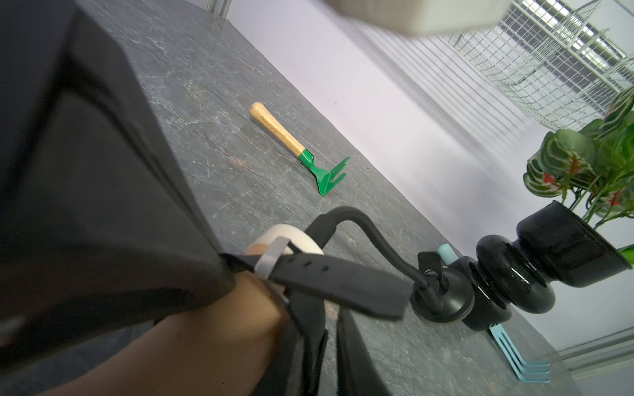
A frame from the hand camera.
Is the spot at column 343, row 338 further back in the scene than the spot at column 320, row 76? True or false?
=> false
Is the spot at column 525, row 219 further back in the scene than the spot at column 304, row 31? True or false?
=> false
Camera-to-spot at column 381, row 157 range? (in mm) A rough figure will do.
=> around 544 millimeters
